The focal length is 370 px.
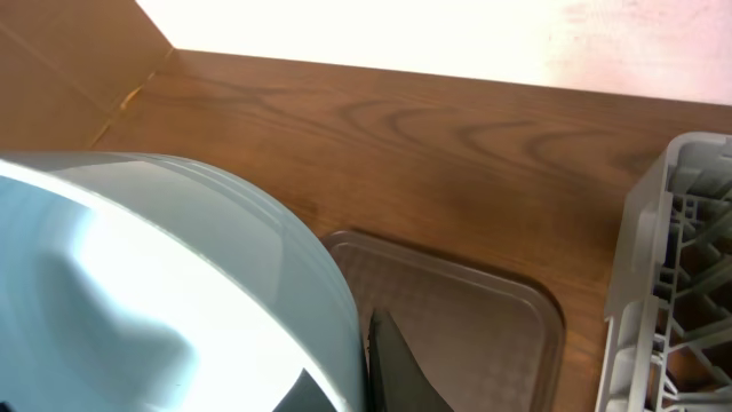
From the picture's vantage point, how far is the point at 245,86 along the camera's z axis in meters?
0.714

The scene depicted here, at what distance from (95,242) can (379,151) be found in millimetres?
458

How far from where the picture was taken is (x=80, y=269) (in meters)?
0.113

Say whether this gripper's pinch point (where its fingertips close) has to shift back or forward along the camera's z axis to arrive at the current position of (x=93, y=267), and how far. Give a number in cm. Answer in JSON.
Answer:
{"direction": "forward", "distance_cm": 1.9}

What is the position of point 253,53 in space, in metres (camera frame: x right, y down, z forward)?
(-0.222, -0.308, 0.753)

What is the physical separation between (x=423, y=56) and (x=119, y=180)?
1.856 feet

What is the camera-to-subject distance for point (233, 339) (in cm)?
11.9

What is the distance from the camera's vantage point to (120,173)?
0.072 metres

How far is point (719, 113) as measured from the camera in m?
0.431

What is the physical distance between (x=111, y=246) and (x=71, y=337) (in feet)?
0.104

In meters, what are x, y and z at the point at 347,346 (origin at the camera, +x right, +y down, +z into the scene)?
(-0.003, 0.030, 0.079)

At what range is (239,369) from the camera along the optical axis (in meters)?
0.121

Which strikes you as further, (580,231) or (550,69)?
(550,69)

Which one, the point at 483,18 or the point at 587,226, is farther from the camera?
the point at 483,18

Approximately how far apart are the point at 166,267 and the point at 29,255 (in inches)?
1.42

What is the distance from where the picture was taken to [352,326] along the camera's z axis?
8.9 cm

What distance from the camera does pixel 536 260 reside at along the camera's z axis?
1.352 ft

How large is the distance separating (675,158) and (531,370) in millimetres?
235

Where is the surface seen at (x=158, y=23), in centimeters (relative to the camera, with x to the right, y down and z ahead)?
(-44.9, -39.8, 80.9)

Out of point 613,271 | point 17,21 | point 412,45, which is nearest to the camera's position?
point 613,271

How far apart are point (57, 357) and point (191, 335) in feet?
0.123

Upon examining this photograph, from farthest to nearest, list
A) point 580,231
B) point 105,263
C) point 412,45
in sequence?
point 412,45, point 580,231, point 105,263

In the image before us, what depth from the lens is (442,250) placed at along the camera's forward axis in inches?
17.67

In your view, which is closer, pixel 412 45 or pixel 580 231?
pixel 580 231

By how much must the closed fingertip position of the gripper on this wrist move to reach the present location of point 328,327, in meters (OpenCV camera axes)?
(-0.007, -0.010, -0.019)

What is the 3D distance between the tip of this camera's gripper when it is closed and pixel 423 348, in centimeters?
33.5

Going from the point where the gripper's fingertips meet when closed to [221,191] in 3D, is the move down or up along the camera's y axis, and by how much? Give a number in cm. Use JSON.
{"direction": "up", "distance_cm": 3.8}
